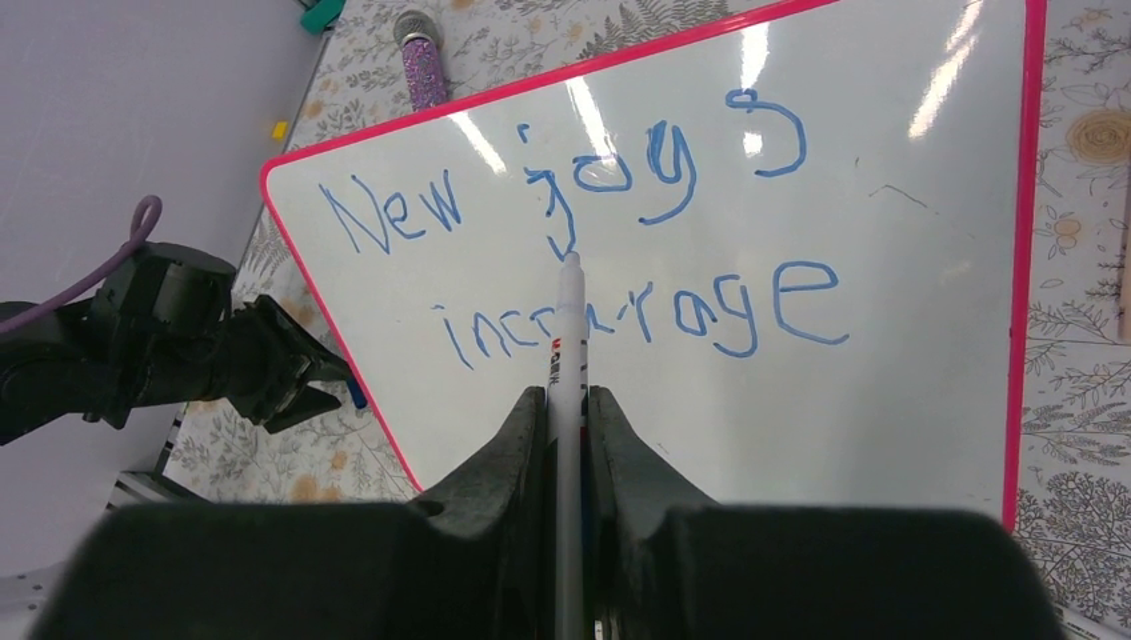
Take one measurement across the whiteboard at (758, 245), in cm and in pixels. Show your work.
Physical span ≈ 42.3 cm
Edge pixels: (276, 217), (1027, 262)
Span in pixels = √((1027 - 276)² + (262 - 217)²) = 752 px
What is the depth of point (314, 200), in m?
0.371
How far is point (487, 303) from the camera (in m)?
0.359
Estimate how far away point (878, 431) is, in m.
0.304
